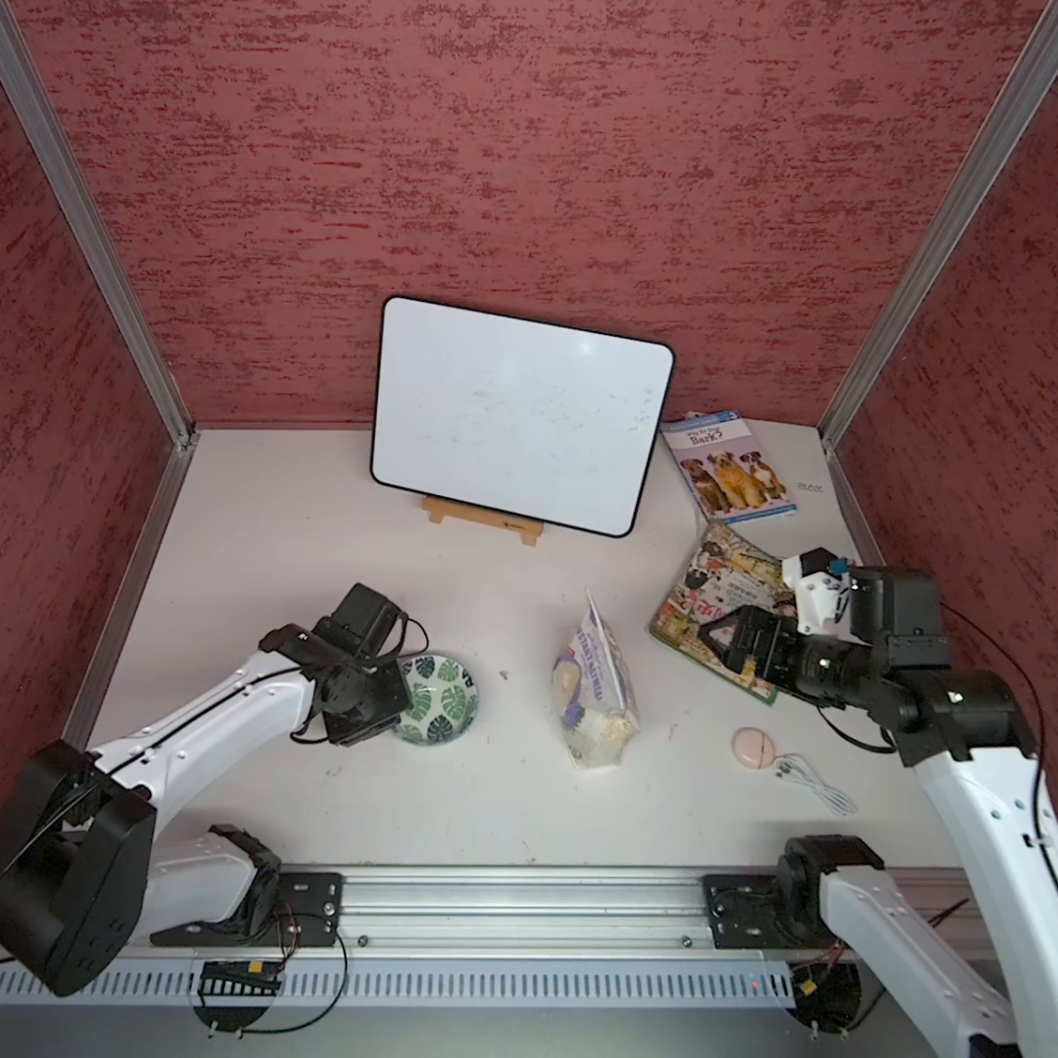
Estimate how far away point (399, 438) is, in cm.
104.6
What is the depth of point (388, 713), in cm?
75.8
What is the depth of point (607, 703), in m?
0.74
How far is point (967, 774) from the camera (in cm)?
46.5
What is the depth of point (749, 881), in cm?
76.9
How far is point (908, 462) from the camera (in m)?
1.06
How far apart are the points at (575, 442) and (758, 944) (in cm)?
62.9
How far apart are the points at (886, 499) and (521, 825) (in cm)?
78.6
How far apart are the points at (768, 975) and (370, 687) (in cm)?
52.1
